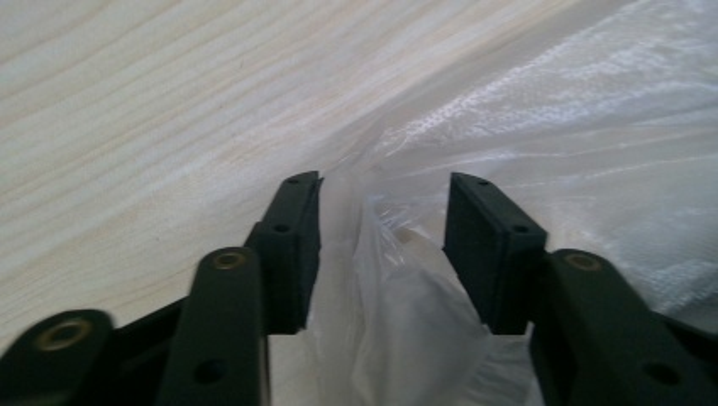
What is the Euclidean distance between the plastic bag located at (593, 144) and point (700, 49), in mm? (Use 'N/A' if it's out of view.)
They're about 52 millimetres apart.

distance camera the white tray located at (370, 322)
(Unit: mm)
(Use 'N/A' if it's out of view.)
N/A

